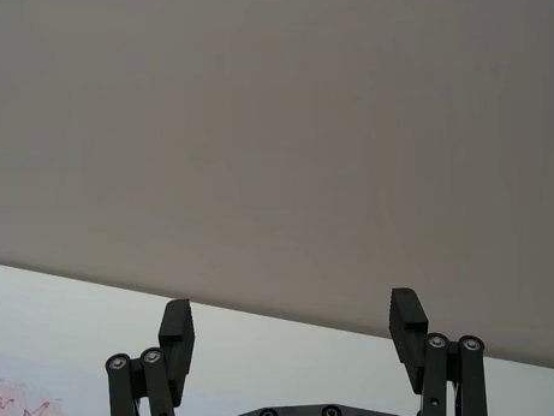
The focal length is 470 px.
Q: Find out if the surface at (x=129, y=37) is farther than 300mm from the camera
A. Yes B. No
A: A
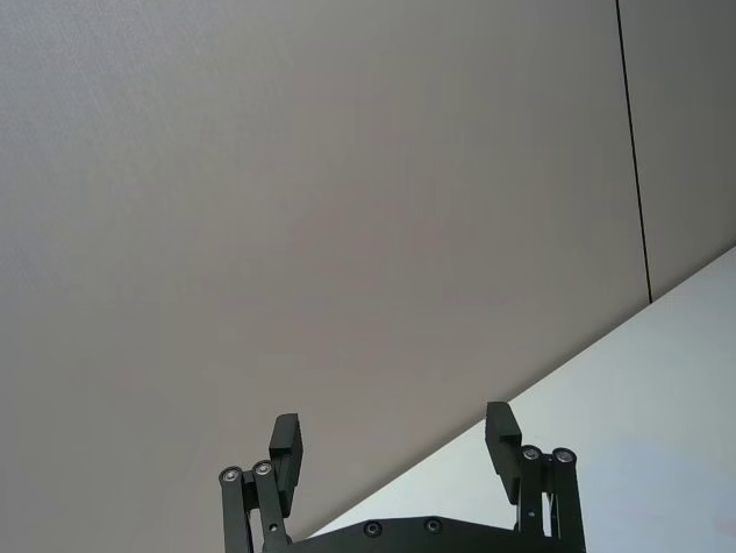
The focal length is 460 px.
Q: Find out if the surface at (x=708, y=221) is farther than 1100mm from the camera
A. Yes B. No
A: B
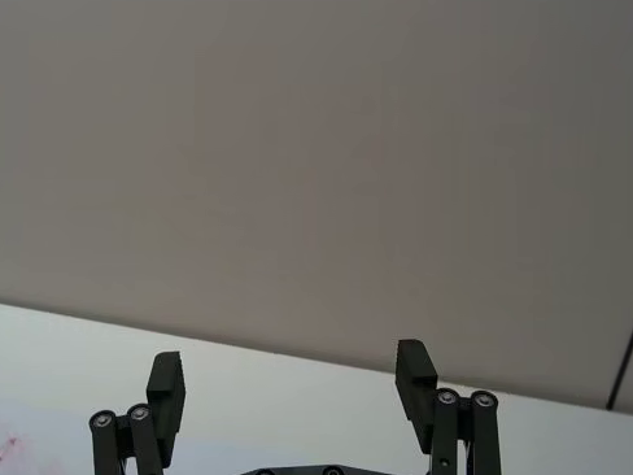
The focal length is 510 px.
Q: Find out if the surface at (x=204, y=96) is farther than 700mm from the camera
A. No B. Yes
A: A
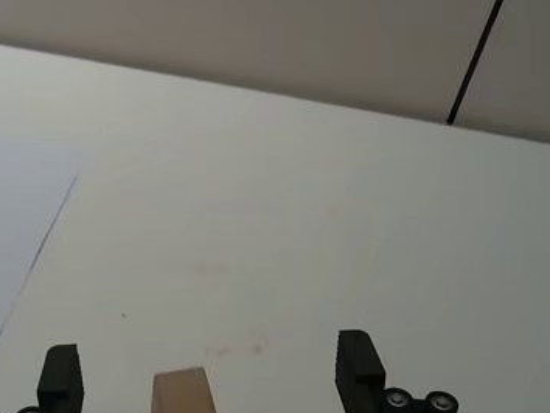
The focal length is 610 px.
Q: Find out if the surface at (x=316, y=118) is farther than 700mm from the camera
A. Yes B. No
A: B
